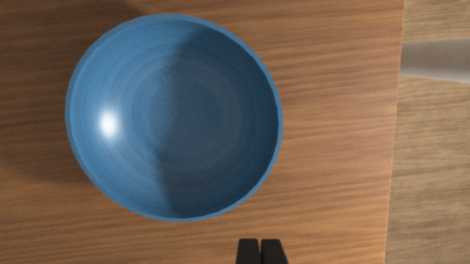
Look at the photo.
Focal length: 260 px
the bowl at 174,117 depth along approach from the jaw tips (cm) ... 10.9
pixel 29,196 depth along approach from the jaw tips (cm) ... 10.7
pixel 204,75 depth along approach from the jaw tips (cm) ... 10.9
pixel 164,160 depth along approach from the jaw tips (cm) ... 10.6
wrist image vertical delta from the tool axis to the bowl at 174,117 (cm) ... 3.5 up
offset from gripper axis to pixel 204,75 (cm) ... 3.4 to the left; 6.8 up
